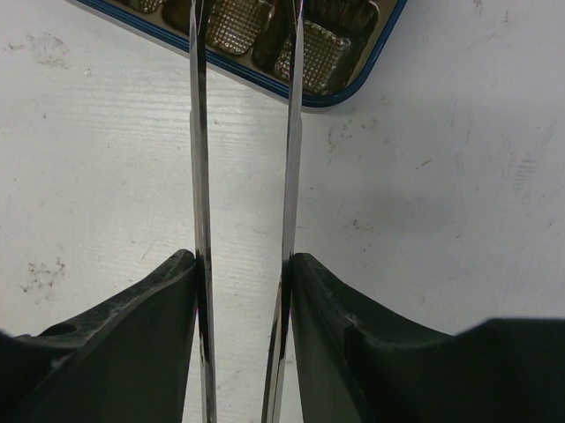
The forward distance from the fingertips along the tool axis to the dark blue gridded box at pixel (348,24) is 10.5 centimeters.
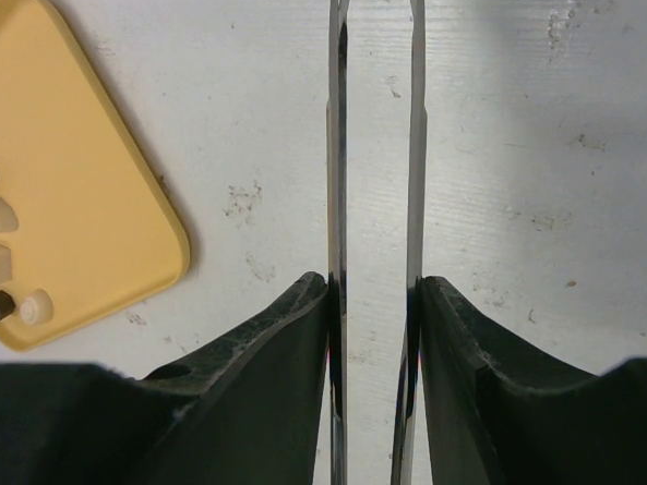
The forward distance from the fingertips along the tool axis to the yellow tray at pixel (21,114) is 21.0 centimeters.
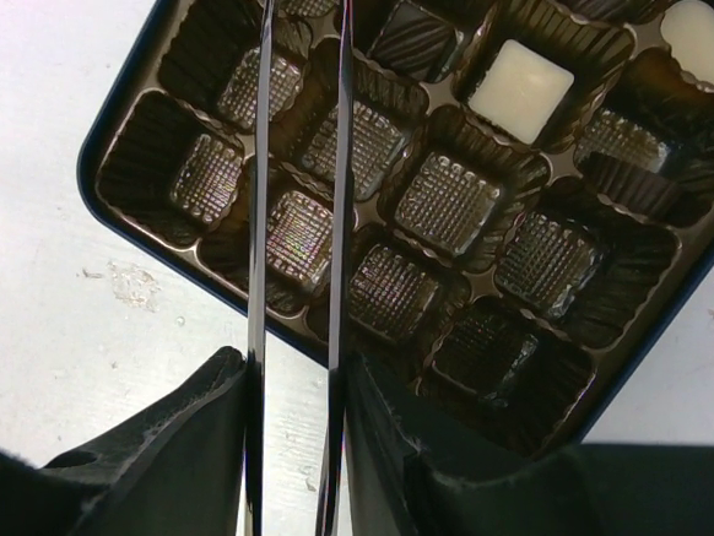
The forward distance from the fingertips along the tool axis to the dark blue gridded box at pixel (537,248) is 6.2 centimeters.
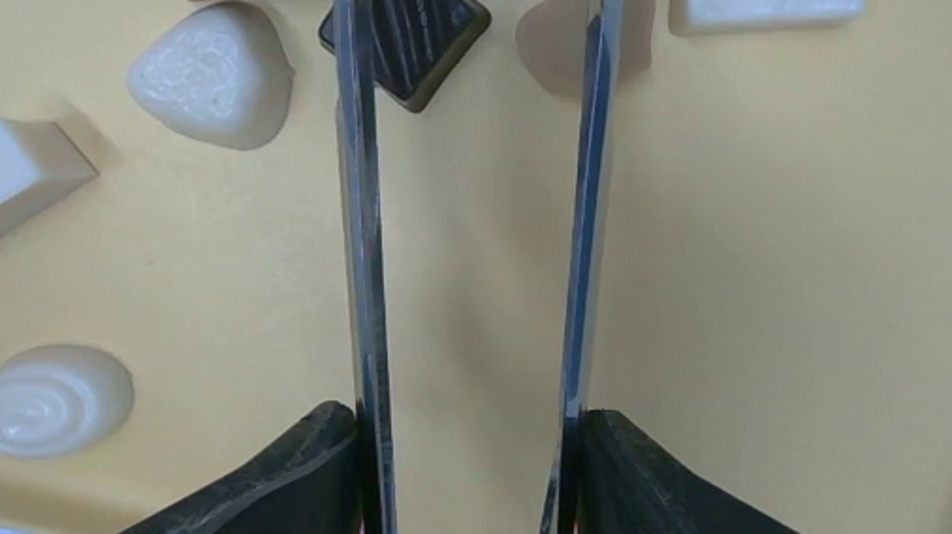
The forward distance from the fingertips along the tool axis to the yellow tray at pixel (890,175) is 5.2 centimeters.
